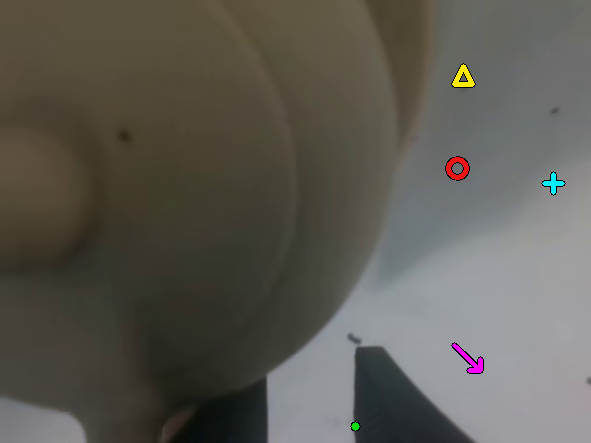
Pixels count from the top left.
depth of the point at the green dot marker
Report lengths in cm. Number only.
12.2
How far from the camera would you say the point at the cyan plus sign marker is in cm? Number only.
13.8
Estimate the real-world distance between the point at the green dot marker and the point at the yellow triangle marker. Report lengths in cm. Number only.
8.1
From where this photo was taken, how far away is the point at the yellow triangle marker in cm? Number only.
12.7
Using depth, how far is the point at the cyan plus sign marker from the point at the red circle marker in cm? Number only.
2.4
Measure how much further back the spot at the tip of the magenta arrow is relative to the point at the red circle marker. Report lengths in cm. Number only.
2.7
